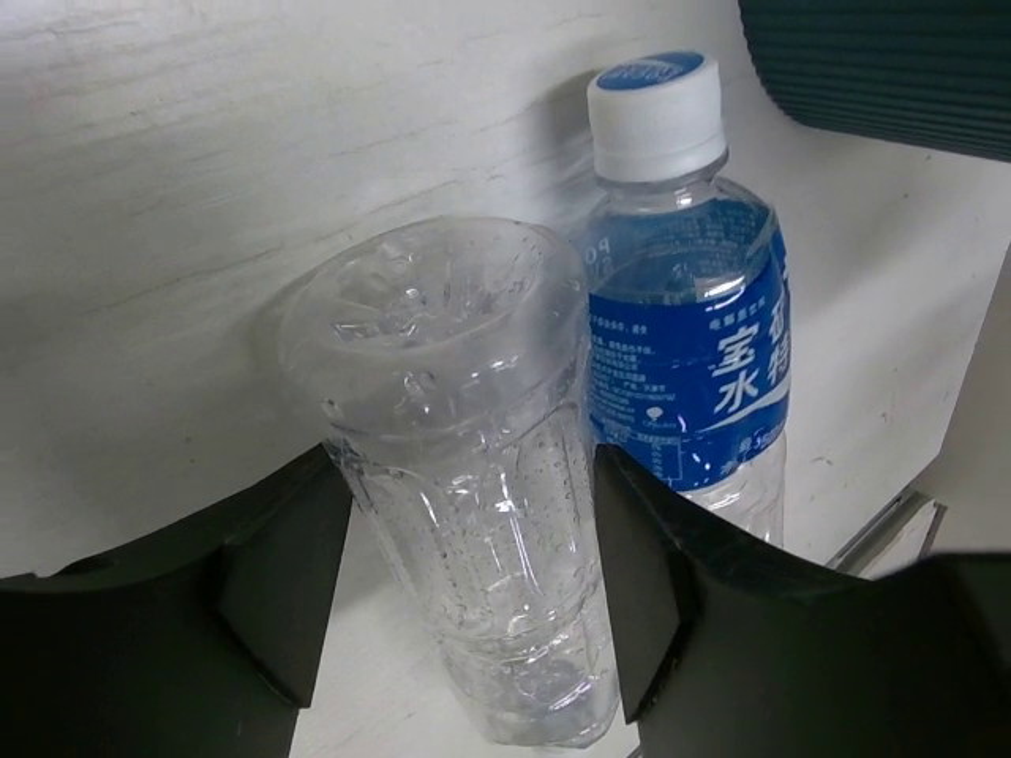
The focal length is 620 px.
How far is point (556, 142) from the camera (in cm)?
16.8
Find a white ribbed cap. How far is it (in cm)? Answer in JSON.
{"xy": [654, 103], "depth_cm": 13.3}
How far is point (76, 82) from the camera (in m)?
0.102
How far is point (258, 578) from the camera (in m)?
0.092
